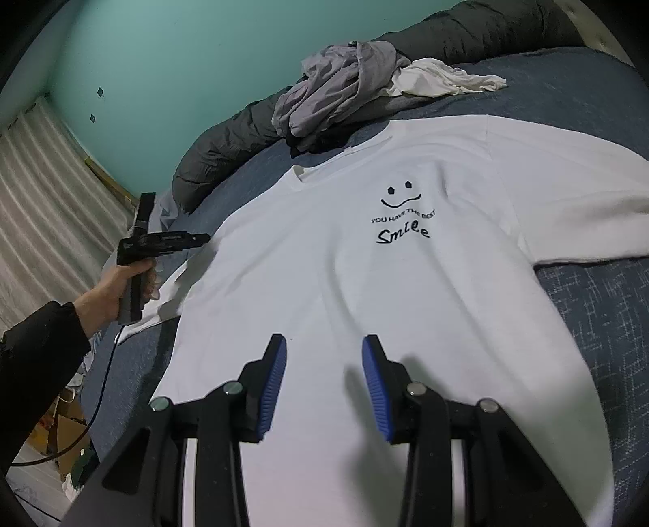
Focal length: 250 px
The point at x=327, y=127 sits 45.1 cm from the camera.
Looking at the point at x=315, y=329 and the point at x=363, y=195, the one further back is the point at x=363, y=195.
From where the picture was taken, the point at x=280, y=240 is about 29.4 cm away.
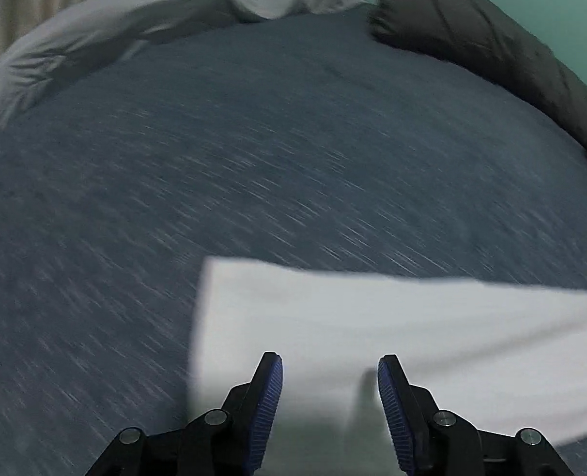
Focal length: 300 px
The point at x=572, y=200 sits 29.7 cm from the camera.
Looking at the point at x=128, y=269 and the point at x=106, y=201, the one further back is the point at x=106, y=201.
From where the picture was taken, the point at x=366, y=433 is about 11.8 cm away.
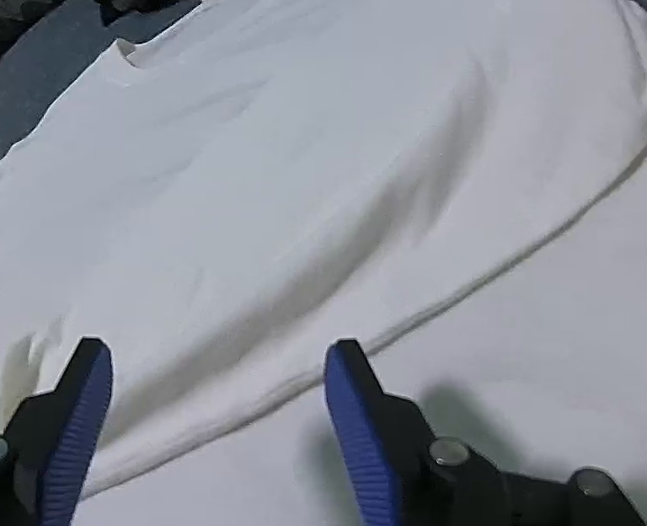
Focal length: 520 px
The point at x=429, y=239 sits 17.5 cm from the camera.
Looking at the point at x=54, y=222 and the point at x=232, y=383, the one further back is the point at x=54, y=222.
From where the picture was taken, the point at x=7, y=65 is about 71.0 cm away.
